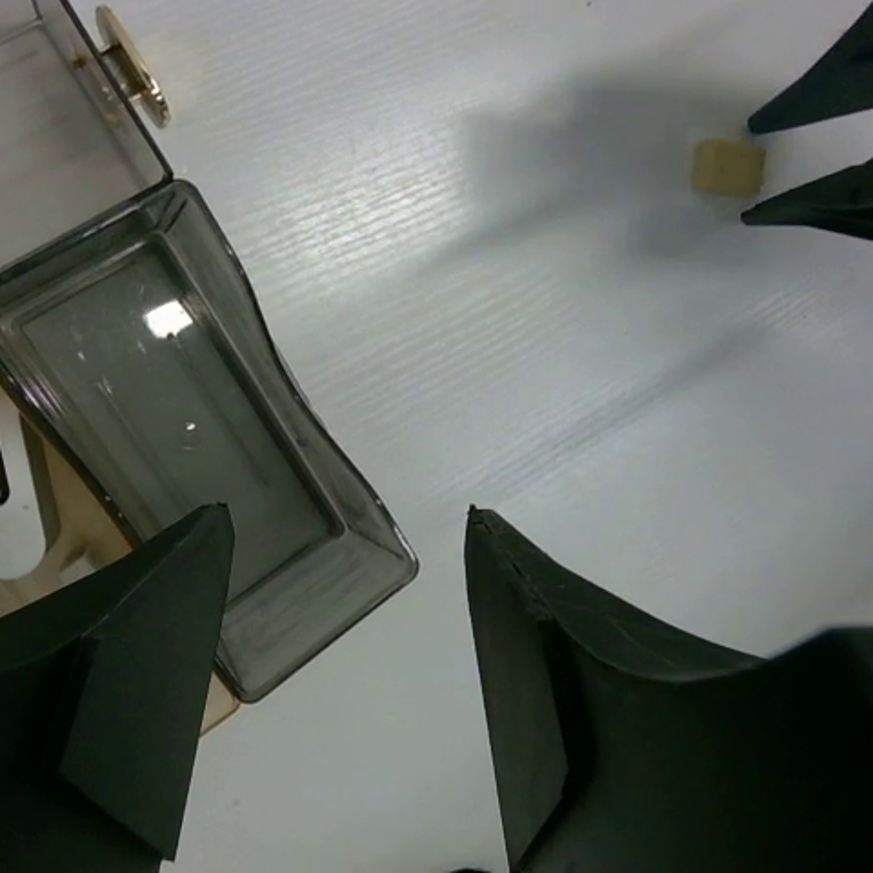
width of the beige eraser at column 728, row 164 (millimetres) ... 26
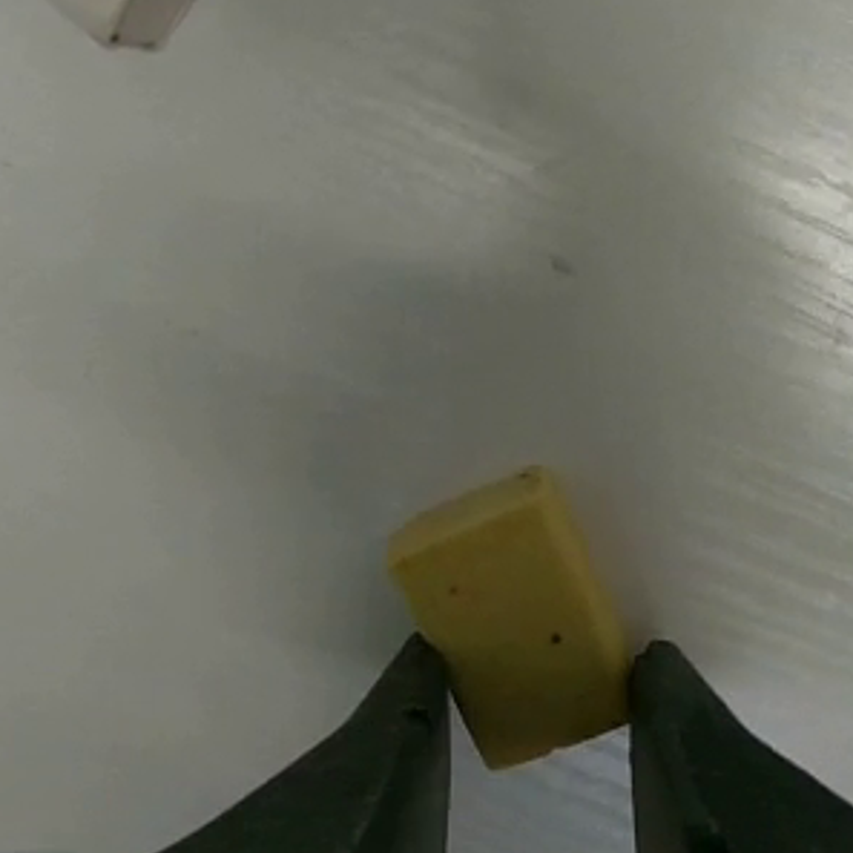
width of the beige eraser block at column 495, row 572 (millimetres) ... 21
